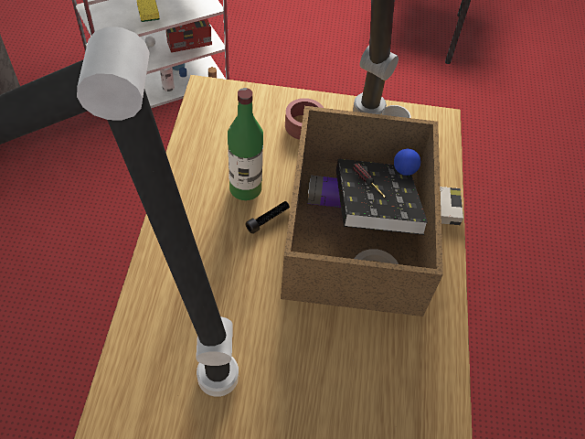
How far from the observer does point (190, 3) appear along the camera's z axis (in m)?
2.650

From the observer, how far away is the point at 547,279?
96.33 inches

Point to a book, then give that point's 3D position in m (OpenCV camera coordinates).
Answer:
[374,205], at (0.167, -0.029, 1.327)

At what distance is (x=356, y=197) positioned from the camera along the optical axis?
1347 mm

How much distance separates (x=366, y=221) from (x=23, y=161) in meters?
1.842

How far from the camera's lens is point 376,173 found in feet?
4.755

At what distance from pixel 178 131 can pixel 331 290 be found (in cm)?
59.8

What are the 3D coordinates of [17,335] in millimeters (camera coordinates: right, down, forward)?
(-931, 392, 2201)

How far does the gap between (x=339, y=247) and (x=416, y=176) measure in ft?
0.947

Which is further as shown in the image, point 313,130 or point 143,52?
point 313,130

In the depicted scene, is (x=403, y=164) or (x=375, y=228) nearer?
(x=375, y=228)

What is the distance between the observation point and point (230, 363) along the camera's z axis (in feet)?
4.047

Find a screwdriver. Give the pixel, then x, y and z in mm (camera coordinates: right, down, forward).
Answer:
(366, 176), at (157, -91, 1387)

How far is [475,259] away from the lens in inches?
97.70

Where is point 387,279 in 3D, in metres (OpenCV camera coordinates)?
(0.182, 0.115, 1.249)

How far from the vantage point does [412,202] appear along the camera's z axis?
1.357m

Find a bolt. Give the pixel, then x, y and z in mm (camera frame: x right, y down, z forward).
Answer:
(266, 217), at (-58, -5, 1452)

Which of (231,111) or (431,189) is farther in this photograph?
(231,111)

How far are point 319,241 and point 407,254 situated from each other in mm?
196

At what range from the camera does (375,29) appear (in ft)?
4.678

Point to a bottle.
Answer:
(245, 150)
